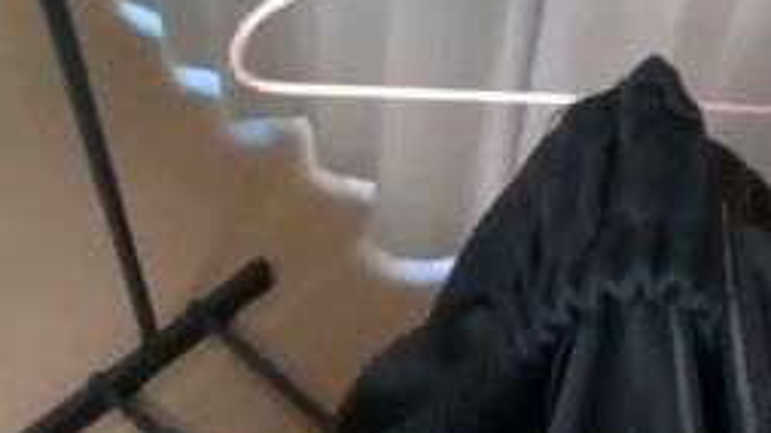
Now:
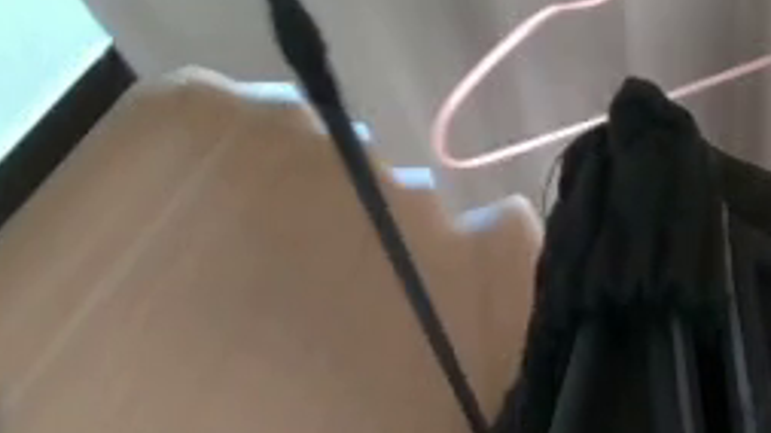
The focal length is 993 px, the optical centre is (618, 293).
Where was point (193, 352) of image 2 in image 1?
out of view
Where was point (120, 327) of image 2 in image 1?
out of view
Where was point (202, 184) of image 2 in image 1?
out of view
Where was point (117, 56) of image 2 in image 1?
out of view
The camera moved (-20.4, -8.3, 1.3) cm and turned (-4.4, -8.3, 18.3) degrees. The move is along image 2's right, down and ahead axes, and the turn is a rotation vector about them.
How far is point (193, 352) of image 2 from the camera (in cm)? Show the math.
Match in image 1: out of view, so can't triangulate
Depth ~ 156.7 cm
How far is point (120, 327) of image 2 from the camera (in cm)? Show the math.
Match in image 1: out of view, so can't triangulate
Depth ~ 160.4 cm
